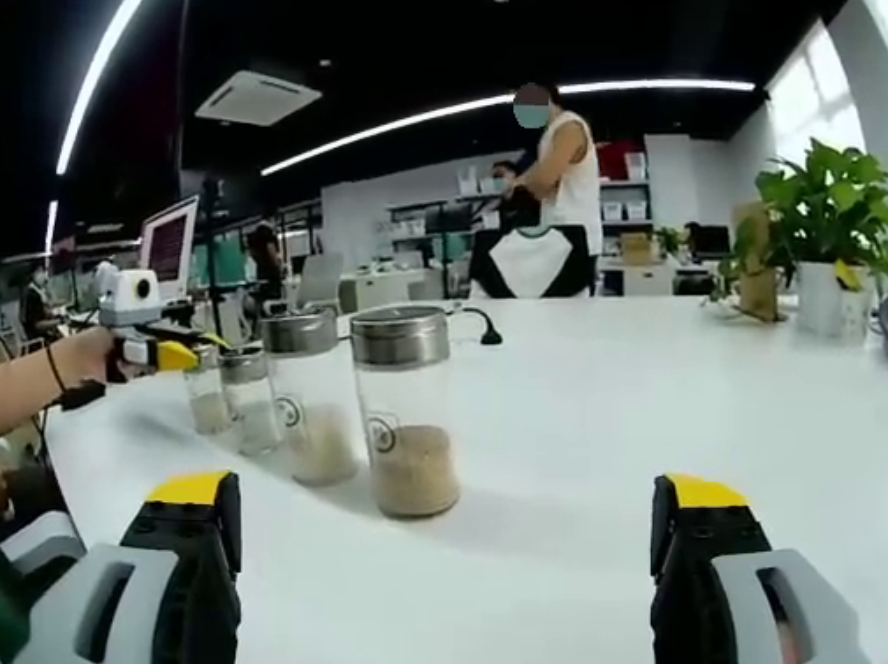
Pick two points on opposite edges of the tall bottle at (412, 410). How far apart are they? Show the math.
True size ~ 4.6 cm
Opposite edges: (363, 414), (445, 408)
Size in pixels = sqrt((445 - 363)**2 + (414 - 408)**2) = 82 px
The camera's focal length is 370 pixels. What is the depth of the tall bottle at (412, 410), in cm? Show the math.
Distance from the camera = focal length * true size / size in pixels = 370 * 4.6 / 82 = 20.8 cm
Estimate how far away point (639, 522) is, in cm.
16.7
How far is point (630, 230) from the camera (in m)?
4.519
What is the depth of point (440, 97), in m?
3.666
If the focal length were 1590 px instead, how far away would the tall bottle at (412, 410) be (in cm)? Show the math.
Distance from the camera = focal length * true size / size in pixels = 1590 * 4.6 / 82 = 89.2 cm
